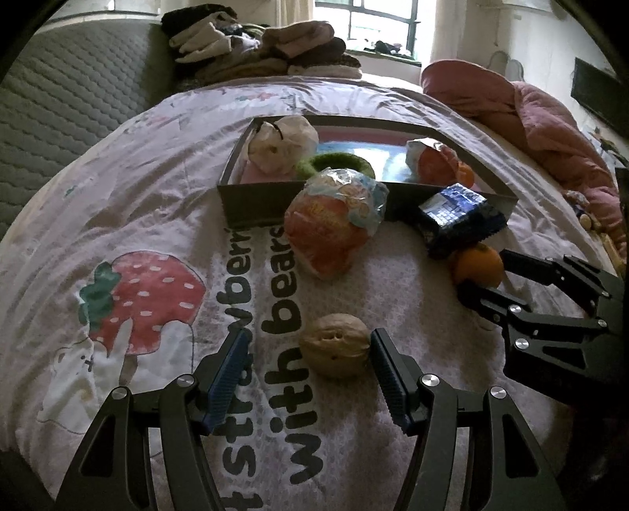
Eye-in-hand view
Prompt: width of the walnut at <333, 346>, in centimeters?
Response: ~3.3 centimeters.

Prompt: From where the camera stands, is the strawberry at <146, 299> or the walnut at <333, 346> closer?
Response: The walnut.

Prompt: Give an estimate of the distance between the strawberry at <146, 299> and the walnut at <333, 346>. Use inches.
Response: ~4.8 inches.

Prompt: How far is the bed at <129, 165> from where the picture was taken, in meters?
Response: ~0.275 meters.

